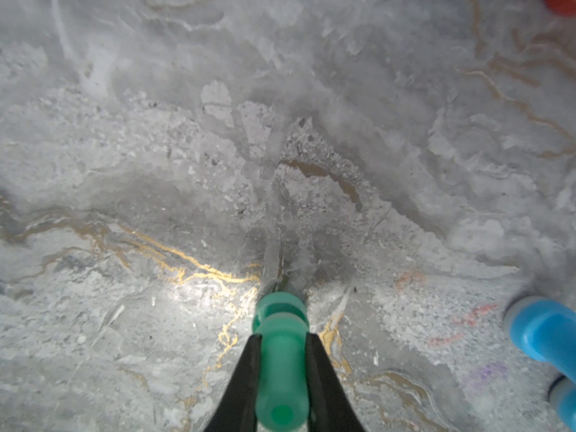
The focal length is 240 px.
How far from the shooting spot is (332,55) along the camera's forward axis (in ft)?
0.299

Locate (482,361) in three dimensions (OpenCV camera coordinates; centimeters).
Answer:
(10.0, 7.0, 12.7)

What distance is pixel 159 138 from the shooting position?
98mm

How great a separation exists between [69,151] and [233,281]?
8.6 cm

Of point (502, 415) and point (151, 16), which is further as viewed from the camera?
point (502, 415)

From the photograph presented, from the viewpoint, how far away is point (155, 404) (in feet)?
0.436

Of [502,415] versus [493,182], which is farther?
[502,415]

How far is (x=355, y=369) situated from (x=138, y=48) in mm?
167

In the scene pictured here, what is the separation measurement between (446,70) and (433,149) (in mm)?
28

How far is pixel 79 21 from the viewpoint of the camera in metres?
0.088

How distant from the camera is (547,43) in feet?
0.297

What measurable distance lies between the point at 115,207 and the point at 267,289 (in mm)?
76

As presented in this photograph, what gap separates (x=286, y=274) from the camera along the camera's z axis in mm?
114

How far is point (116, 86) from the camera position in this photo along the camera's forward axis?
93 millimetres

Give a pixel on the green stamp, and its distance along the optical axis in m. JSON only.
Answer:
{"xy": [280, 374], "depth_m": 0.079}

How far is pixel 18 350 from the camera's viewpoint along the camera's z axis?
0.405 ft

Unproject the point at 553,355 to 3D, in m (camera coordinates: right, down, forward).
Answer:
(0.108, 0.053, 0.100)

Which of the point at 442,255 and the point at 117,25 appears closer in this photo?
the point at 117,25
